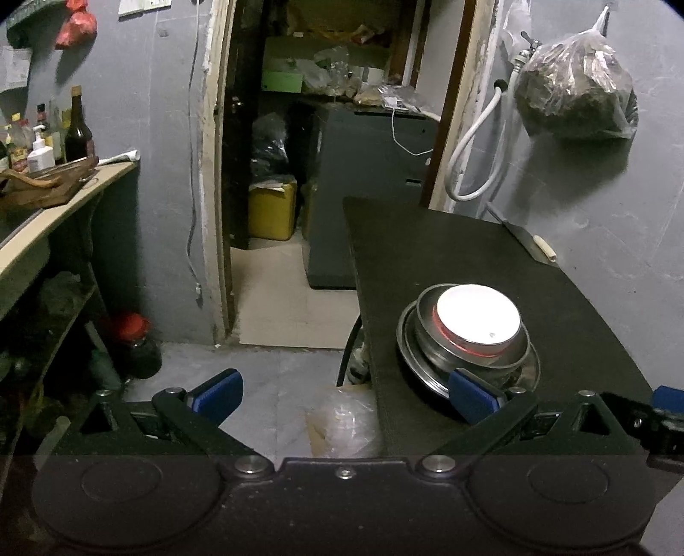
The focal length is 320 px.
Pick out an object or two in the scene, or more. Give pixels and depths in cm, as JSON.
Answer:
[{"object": "white bowl", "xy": [479, 316], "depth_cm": 28.3}, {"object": "bulging plastic bag", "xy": [572, 89], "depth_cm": 36.3}, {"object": "steel plate", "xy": [410, 359], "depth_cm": 28.1}, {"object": "white hose", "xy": [457, 149], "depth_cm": 70.7}]

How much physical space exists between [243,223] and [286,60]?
104.1 centimetres

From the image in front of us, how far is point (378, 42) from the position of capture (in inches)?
59.37

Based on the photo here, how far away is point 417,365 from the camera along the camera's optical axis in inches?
10.86

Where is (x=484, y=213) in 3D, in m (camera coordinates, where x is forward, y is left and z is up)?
(0.890, -0.429, 0.246)

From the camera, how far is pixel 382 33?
145.7cm

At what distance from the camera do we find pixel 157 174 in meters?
0.767

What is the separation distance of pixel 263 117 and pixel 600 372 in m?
1.840

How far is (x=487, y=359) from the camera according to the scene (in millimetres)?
259

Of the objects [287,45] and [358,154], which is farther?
[287,45]

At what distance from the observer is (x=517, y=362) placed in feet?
0.827

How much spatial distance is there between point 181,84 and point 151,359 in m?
0.920

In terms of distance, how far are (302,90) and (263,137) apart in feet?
1.264

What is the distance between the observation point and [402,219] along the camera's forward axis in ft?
2.007

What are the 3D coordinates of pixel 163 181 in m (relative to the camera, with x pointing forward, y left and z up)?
(0.787, 0.527, 0.328)

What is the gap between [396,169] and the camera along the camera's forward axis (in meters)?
1.218

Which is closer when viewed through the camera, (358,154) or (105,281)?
(105,281)

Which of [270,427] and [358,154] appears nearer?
[270,427]
